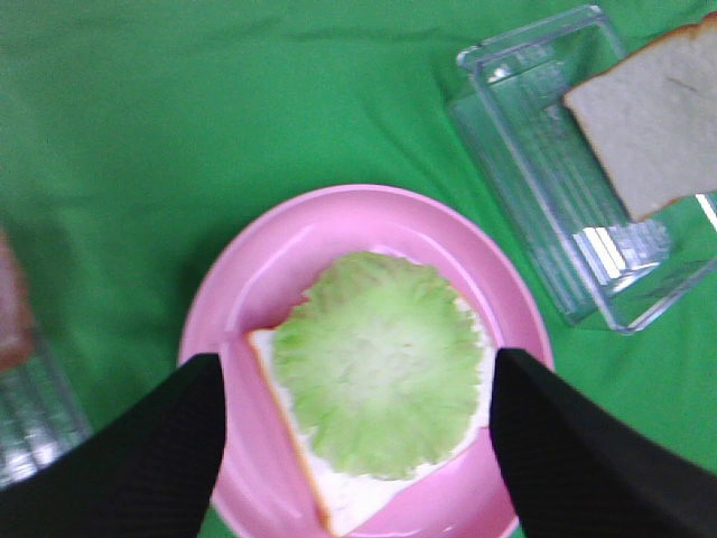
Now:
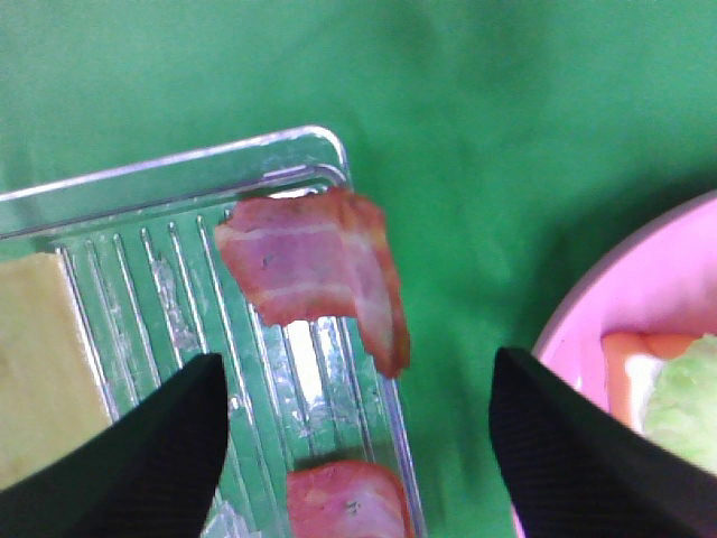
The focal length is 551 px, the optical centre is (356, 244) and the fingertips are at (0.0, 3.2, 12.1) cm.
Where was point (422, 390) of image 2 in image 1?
[107, 401]
